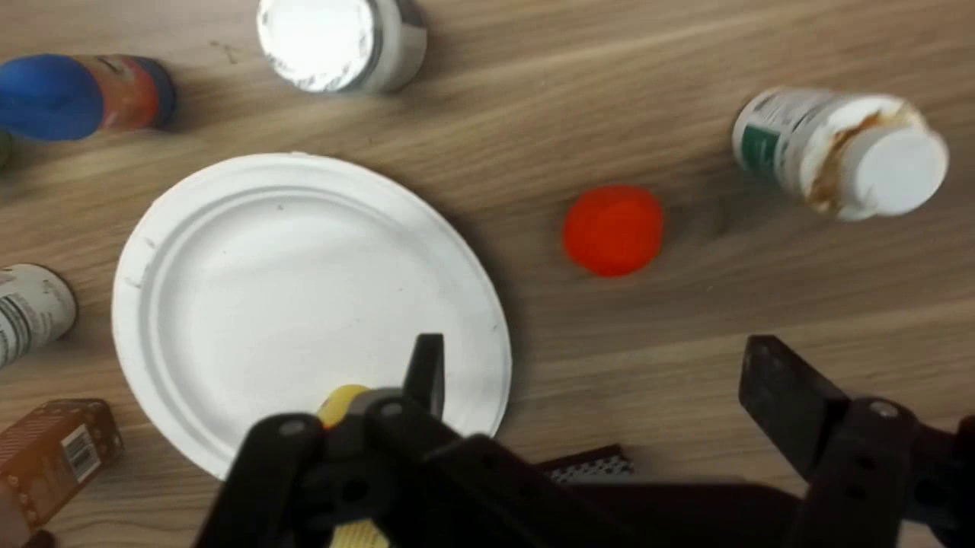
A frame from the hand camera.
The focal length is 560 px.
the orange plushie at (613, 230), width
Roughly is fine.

approximately 0.04m

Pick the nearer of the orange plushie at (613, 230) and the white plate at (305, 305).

the orange plushie

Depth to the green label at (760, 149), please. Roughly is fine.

approximately 0.23m

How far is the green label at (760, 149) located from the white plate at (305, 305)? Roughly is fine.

approximately 0.24m

